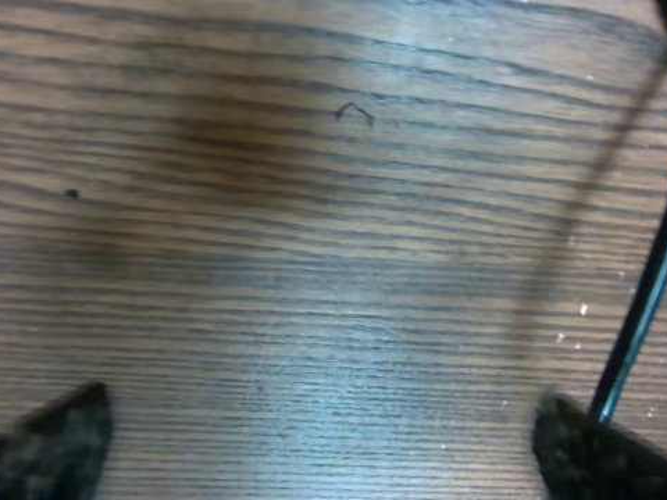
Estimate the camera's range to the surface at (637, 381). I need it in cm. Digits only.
14.5
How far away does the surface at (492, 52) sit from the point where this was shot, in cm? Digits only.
11.2
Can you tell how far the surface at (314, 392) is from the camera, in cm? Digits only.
13.9
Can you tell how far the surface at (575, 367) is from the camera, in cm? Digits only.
14.2
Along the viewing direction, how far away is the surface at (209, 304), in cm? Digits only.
12.8
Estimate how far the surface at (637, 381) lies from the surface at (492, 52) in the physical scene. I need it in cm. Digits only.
11.3
